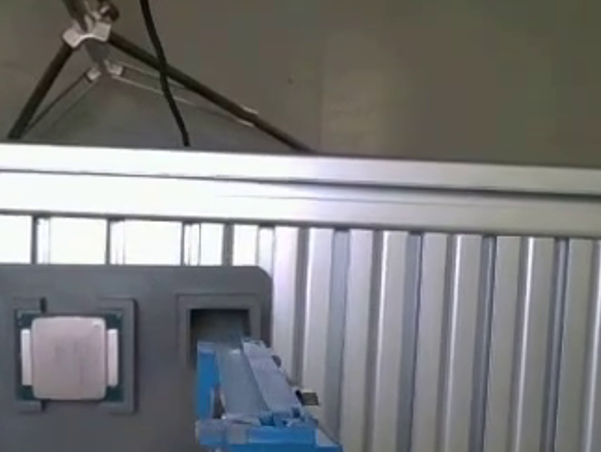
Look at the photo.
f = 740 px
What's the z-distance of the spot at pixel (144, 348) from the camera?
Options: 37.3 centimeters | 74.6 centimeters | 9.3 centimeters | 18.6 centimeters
37.3 centimeters
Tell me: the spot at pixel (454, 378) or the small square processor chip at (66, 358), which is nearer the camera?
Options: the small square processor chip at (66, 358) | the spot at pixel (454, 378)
the small square processor chip at (66, 358)
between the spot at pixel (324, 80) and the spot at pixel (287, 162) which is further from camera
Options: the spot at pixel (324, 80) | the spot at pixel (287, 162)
the spot at pixel (324, 80)
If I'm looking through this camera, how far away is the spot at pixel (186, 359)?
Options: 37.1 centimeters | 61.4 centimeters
37.1 centimeters
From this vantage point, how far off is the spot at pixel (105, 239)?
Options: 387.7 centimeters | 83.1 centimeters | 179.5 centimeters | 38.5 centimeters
38.5 centimeters
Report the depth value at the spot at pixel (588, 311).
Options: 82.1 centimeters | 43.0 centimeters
43.0 centimeters
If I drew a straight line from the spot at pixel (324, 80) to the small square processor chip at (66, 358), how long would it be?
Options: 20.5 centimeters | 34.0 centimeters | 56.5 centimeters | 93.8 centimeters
93.8 centimeters
